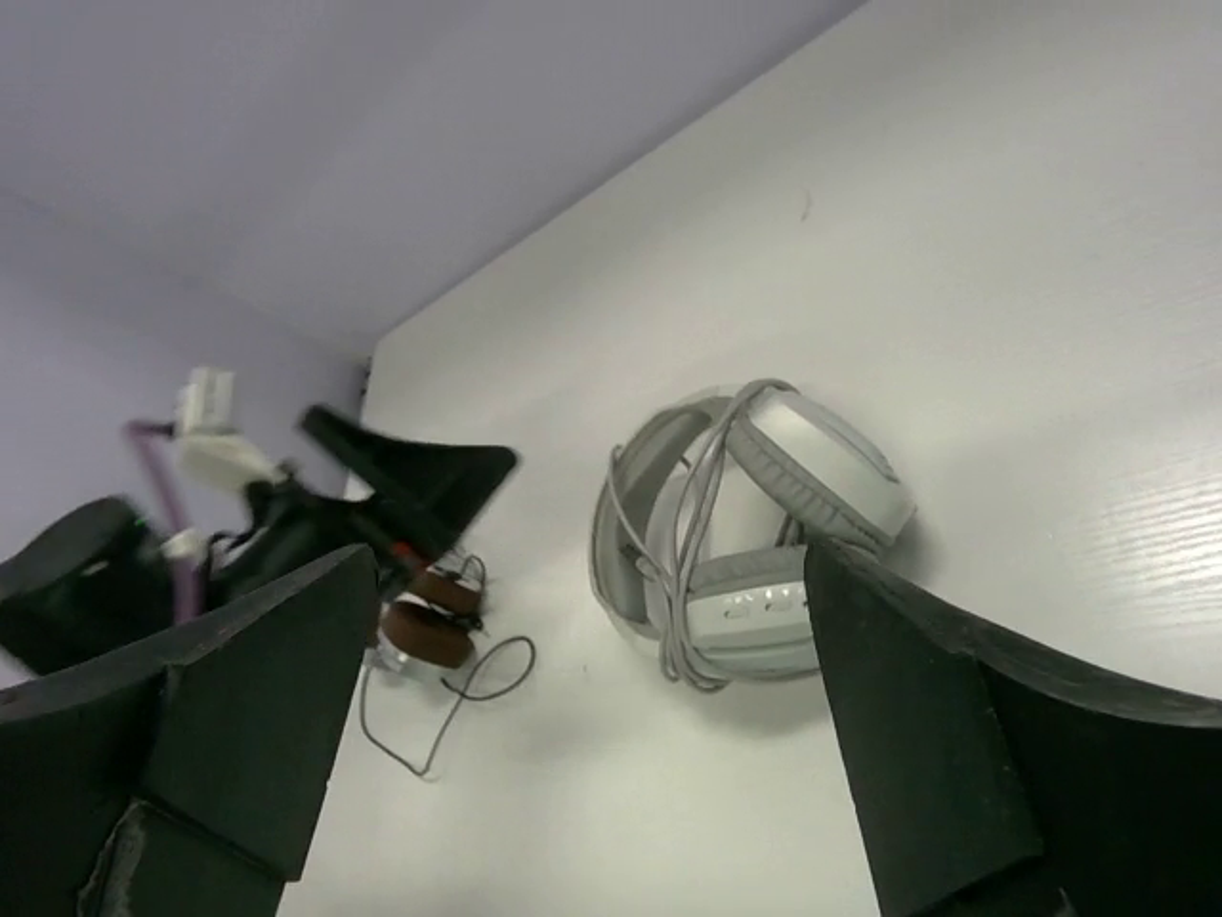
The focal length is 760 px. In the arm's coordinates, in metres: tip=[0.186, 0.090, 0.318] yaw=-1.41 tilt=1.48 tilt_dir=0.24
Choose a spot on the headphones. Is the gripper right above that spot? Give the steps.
Headphones: pixel (728, 619)
Where the gripper would land: (1062, 773)
Offset right in the picture ≈ -0.104 m
Offset up in the picture ≈ 0.073 m
Picture right, in the arm's axes = (cos(yaw), sin(yaw)) = (cos(-1.41), sin(-1.41)) = (0.160, -0.987)
Picture up, in the arm's axes = (-sin(yaw), cos(yaw)) = (0.987, 0.160)
Move = offset right × picture right + offset up × picture up = -0.104 × (0.160, -0.987) + 0.073 × (0.987, 0.160) = (0.055, 0.114) m
New position = tip + move = (0.186, 0.090) + (0.055, 0.114) = (0.241, 0.204) m
Length of the move = √(0.055² + 0.114²) = 0.127 m
Lined up (within 0.02 m)? 0.127 ≥ 0.02, so no
